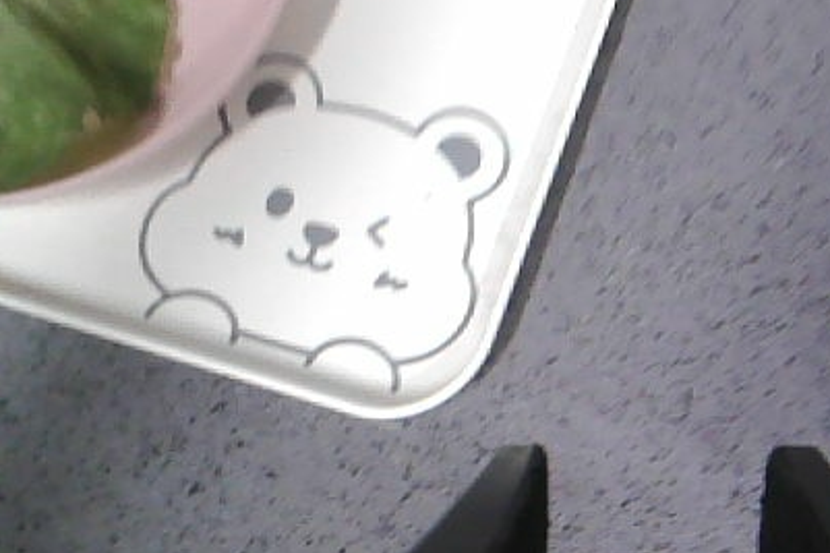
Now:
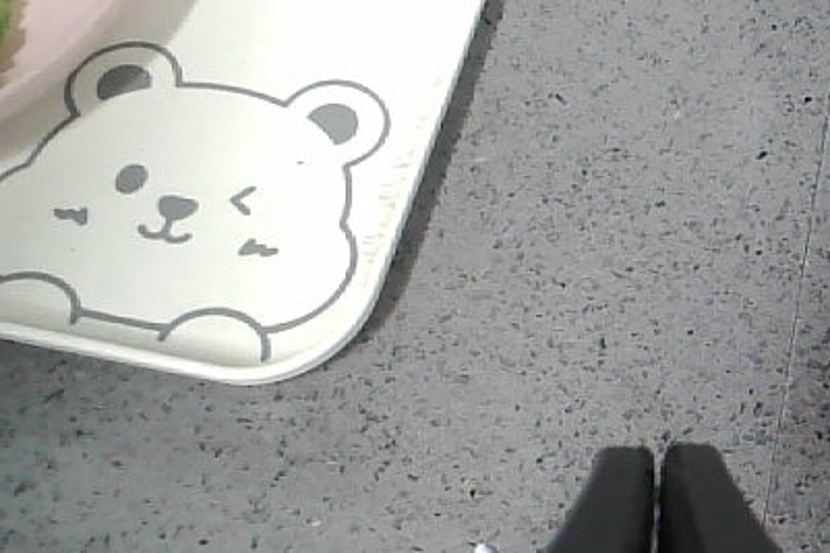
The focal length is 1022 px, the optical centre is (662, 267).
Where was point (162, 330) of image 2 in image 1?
[308, 355]
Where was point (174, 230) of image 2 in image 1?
[318, 258]
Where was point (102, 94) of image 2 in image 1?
[251, 110]
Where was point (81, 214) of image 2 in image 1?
[238, 235]
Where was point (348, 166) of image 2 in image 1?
[471, 202]
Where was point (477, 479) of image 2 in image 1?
[570, 516]
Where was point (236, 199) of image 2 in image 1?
[373, 230]
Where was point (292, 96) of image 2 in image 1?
[423, 123]
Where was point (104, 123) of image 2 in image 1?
[254, 142]
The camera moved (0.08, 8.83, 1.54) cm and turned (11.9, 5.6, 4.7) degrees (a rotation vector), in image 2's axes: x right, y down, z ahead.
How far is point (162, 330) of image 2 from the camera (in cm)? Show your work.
Match in image 1: (308, 355)
Lens distortion: small
With the camera's turn undone = (308, 355) rotated by (-11.9, -5.6, -4.7) degrees = (191, 621)
Shift in y = 621 - 330 = 291 px
Pixels from centre = 621 - 267 = 354 px
Depth = (focal length * move down - pixels from centre * move ahead) / shift = (1022 * 8.83 - 354 * 1.54) / 291 = (9024.26 - 545.16) / 291 = 8479.1 / 291 = 29.1 cm
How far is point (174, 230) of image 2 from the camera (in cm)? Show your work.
Match in image 1: (318, 258)
Lens distortion: small
With the camera's turn undone = (318, 258) rotated by (-11.9, -5.6, -4.7) degrees = (202, 512)
Shift in y = 512 - 230 = 282 px
Pixels from centre = 512 - 267 = 245 px
Depth = (focal length * move down - pixels from centre * move ahead) / shift = (1022 * 8.83 - 245 * 1.54) / 282 = (9024.26 - 377.3) / 282 = 8646.96 / 282 = 30.7 cm
